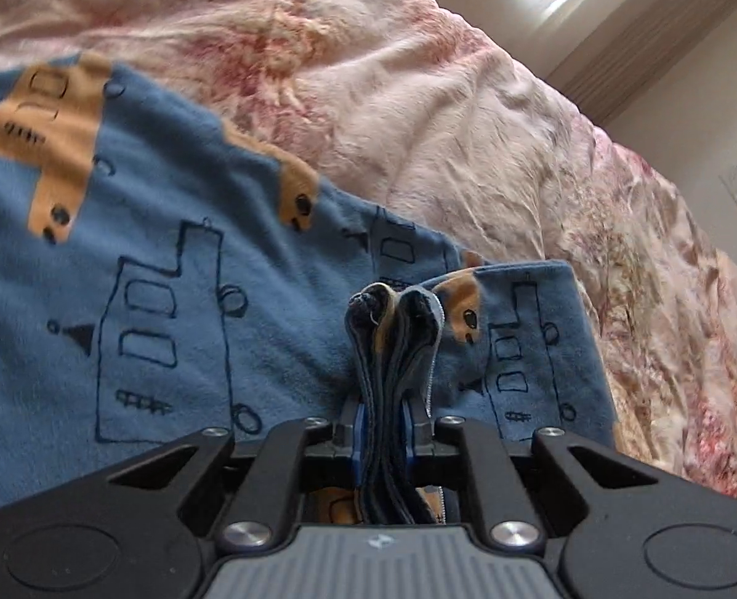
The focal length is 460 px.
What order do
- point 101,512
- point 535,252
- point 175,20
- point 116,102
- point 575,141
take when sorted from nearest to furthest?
1. point 101,512
2. point 116,102
3. point 175,20
4. point 535,252
5. point 575,141

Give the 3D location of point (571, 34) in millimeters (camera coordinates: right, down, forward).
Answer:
(709, -929, 1307)

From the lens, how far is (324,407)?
0.15 m

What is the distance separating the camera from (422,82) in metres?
0.30

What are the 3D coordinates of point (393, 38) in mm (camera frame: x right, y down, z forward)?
(18, -201, 315)

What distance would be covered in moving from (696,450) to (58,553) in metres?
0.46

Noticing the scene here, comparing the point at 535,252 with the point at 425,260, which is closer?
the point at 425,260

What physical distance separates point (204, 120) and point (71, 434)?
0.13 m

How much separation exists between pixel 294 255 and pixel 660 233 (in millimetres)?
520

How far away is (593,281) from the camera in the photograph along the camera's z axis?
0.33 metres

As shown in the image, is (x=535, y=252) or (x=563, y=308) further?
(x=535, y=252)

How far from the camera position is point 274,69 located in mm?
217

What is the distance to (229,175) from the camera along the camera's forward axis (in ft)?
0.55

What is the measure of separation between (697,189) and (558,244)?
1288 millimetres

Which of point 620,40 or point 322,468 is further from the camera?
point 620,40

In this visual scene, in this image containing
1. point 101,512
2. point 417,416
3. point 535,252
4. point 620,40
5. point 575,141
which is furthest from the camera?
point 620,40

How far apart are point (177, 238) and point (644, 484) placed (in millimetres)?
148

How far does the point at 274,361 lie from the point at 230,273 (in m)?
0.03

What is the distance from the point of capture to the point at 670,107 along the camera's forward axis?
4.305 ft

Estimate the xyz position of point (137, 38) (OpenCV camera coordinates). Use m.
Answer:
(-0.115, -0.127, 0.179)

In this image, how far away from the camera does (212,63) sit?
0.19m

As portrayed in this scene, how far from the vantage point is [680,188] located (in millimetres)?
1241

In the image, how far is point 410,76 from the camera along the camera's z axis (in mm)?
302
